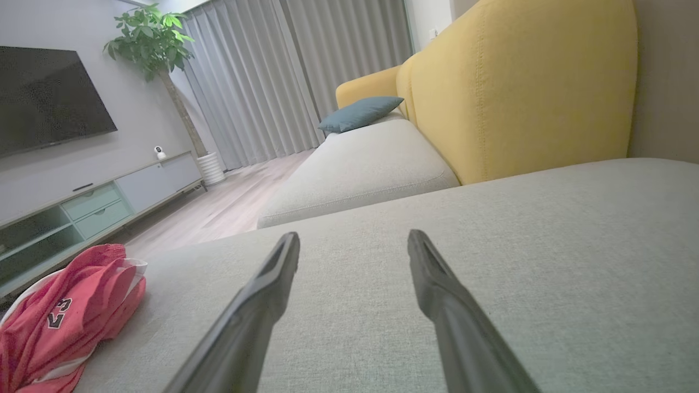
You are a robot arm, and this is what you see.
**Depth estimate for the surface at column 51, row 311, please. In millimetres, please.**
295

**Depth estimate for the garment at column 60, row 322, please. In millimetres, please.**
287

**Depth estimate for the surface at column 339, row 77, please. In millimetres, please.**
3467

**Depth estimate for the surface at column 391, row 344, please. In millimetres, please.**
215

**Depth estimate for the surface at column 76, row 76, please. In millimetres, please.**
2147

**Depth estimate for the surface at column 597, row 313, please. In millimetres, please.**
190

